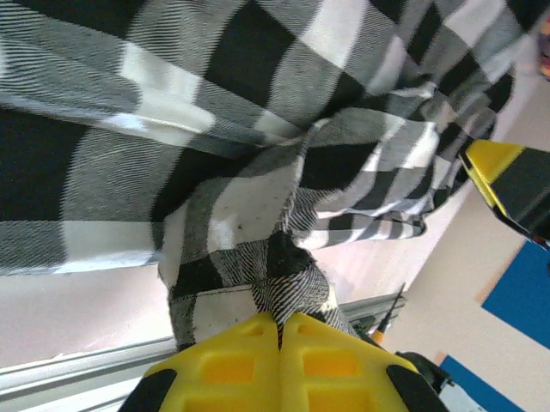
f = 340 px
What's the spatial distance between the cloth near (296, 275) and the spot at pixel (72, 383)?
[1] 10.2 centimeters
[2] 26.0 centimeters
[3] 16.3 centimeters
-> [3] 16.3 centimeters
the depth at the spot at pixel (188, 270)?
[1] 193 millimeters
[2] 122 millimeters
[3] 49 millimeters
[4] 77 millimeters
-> [2] 122 millimeters
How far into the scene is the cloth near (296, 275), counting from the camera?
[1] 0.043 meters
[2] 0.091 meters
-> [2] 0.091 meters
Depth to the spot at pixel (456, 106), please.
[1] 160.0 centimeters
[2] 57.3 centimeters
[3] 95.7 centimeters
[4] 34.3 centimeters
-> [4] 34.3 centimeters
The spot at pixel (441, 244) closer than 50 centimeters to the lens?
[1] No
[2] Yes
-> [1] No
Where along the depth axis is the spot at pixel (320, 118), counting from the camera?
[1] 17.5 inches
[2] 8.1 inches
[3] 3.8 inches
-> [2] 8.1 inches
